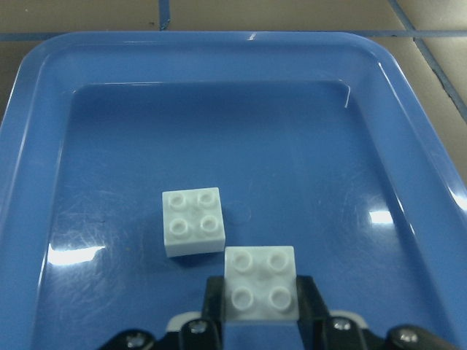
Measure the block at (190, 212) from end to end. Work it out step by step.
True span ~ 3.5 cm
Endpoints: (188, 189), (196, 253)
Apparent span = sqrt((196 - 188)**2 + (253 - 189)**2) = 64 px
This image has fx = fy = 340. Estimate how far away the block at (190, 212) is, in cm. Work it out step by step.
Depth = focal length * true span / apparent span = 340 * 3.5 / 64 = 18.6 cm
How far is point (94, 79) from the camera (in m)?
0.253
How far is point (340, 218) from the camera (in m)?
0.212
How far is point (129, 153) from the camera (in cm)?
22.5
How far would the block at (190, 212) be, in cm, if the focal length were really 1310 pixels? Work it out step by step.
Depth = focal length * true span / apparent span = 1310 * 3.5 / 64 = 71.6 cm
